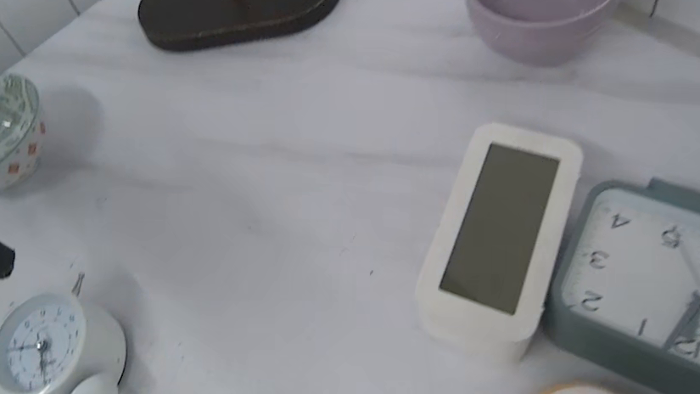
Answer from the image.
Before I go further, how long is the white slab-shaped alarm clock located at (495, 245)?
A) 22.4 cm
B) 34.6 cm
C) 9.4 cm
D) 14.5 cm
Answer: D) 14.5 cm
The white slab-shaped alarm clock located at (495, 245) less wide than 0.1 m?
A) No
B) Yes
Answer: B) Yes
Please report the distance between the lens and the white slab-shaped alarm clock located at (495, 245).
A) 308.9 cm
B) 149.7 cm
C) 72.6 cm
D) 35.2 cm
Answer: D) 35.2 cm
